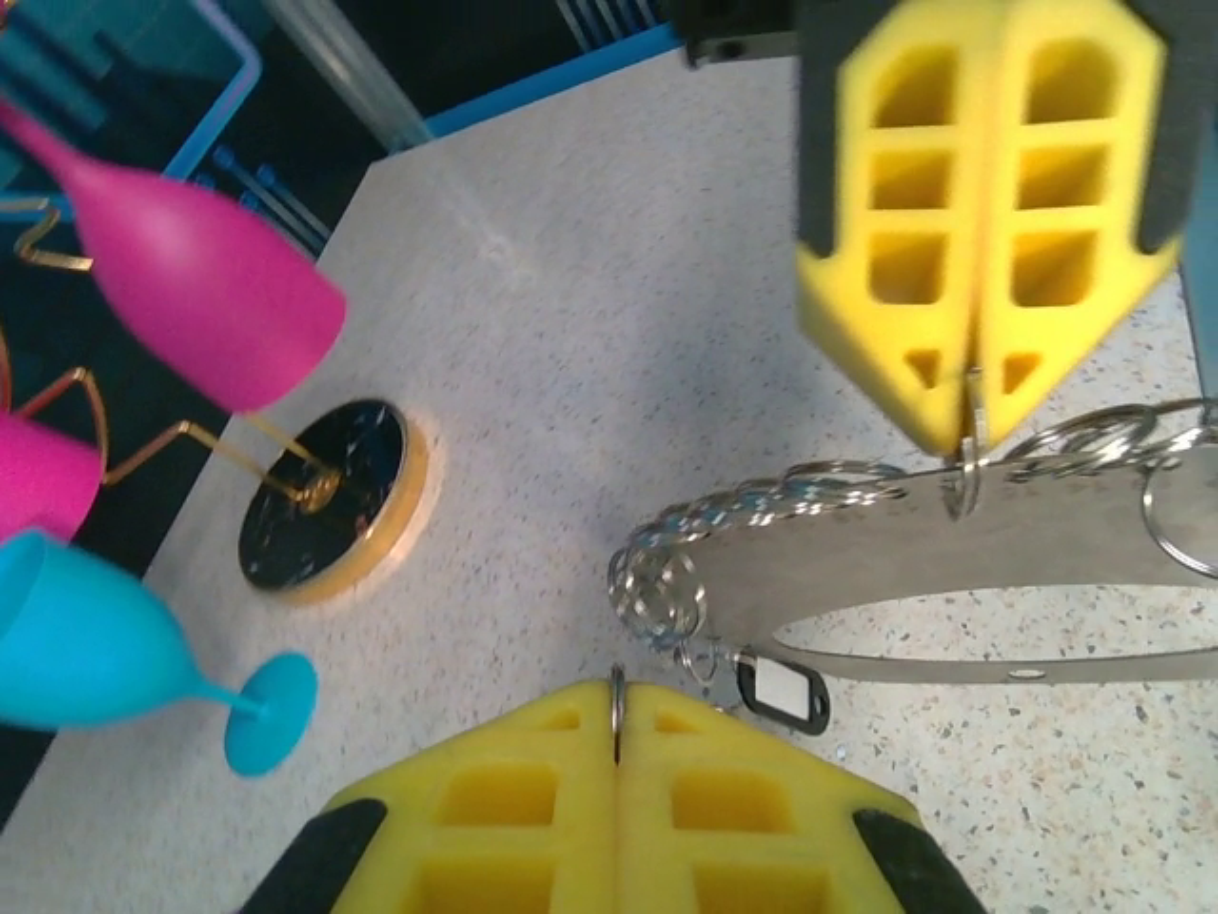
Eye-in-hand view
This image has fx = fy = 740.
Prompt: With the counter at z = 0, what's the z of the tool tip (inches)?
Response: The tips are 9 inches up.

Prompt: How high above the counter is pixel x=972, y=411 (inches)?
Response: Its height is 8 inches.

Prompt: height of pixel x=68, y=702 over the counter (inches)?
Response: Its height is 5 inches.

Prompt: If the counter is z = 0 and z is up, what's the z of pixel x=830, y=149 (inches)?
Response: Its height is 9 inches.

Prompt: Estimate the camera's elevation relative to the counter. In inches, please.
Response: The camera is at 12 inches.

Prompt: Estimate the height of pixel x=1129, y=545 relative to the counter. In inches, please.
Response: Its height is 6 inches.

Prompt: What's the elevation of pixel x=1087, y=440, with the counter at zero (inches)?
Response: It's 8 inches up.

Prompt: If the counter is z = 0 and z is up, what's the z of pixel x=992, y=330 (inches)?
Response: Its height is 8 inches.

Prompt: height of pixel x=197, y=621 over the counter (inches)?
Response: Its height is 0 inches.

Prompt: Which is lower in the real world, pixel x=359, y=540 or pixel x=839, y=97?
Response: It's pixel x=359, y=540.

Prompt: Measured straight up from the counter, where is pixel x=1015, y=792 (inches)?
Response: It's 0 inches up.

